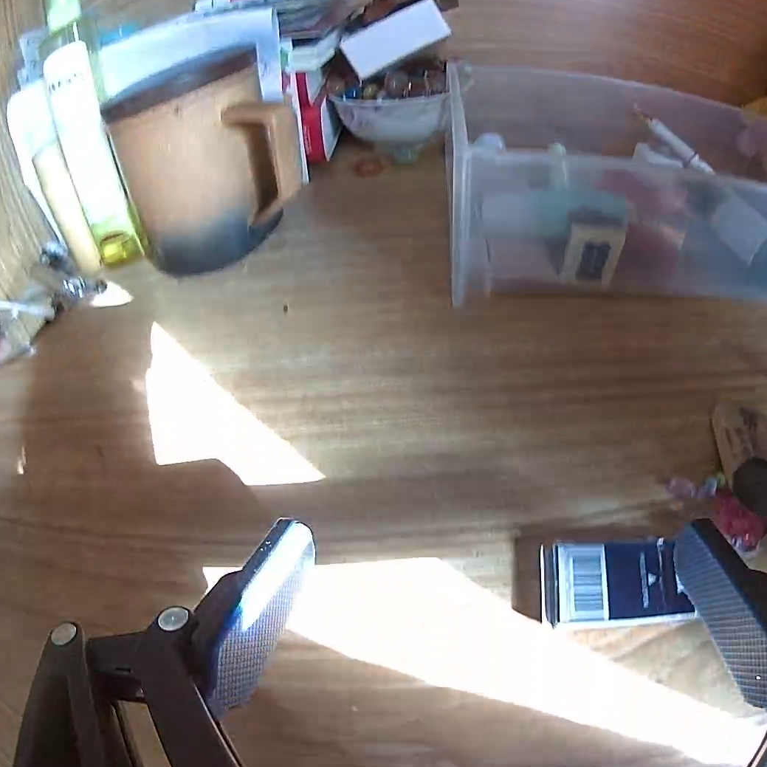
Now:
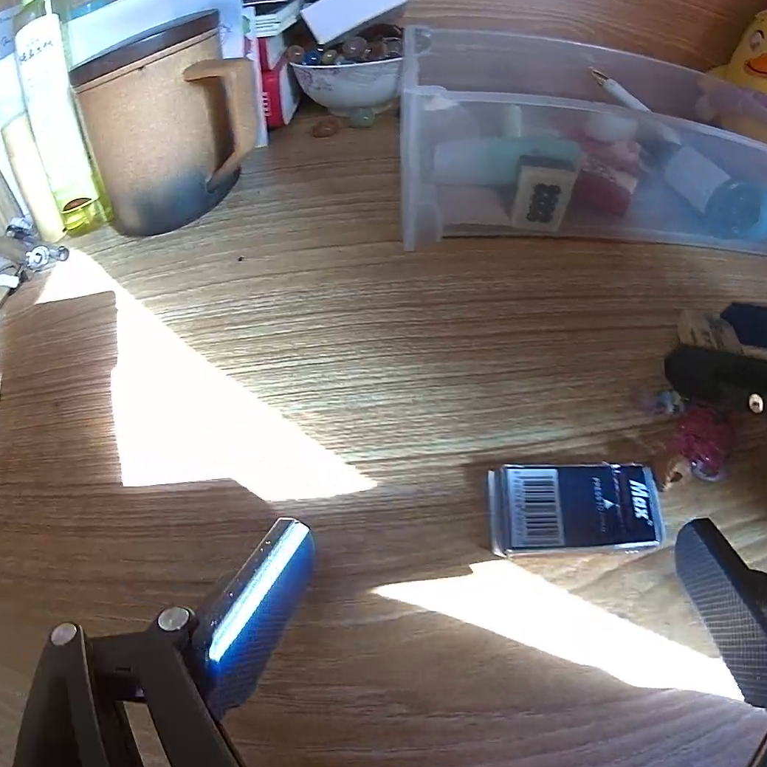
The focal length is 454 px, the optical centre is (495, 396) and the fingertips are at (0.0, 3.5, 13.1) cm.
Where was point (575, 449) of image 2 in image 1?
[621, 522]
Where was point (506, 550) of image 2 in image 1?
[555, 622]
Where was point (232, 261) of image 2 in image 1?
[276, 311]
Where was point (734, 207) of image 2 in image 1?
out of view
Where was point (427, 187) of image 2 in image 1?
[476, 242]
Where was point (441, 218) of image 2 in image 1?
[490, 274]
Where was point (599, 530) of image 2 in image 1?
[642, 604]
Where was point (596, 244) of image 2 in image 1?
[645, 301]
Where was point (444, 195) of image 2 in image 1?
[493, 251]
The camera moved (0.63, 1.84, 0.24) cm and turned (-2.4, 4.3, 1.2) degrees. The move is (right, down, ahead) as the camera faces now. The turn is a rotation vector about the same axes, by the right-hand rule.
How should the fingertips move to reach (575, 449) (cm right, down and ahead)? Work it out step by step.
Same point in image 1: (621, 522)
Lens distortion: too large to triangulate
Estimated depth ≈ 15.1 cm
Right of the camera = (x − centre x) × depth ÷ focal length = (575 − 495) × 15.1 ÷ 454 = 2.7 cm
Down from the camera = (y − centre y) × depth ÷ focal length = (449 − 396) × 15.1 ÷ 454 = 1.8 cm
Offset = (right, down, depth) − fingertips = (2.7, 1.8, 15.1) − (0.0, 3.5, 13.1) = (2.7, -1.7, 2.0) cm
Between the fingers? no
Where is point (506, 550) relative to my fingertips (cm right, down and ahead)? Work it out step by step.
Same point in image 1: (555, 622)
Lens distortion: too large to triangulate
Estimated depth ≈ 12.3 cm
Right of the camera ≈ 0.3 cm
Down from the camera ≈ 4.4 cm
Offset = (right, down, depth) − fingertips = (0.3, 4.4, 12.3) − (0.0, 3.5, 13.1) = (0.3, 0.9, -0.8) cm
Between the fingers? yes
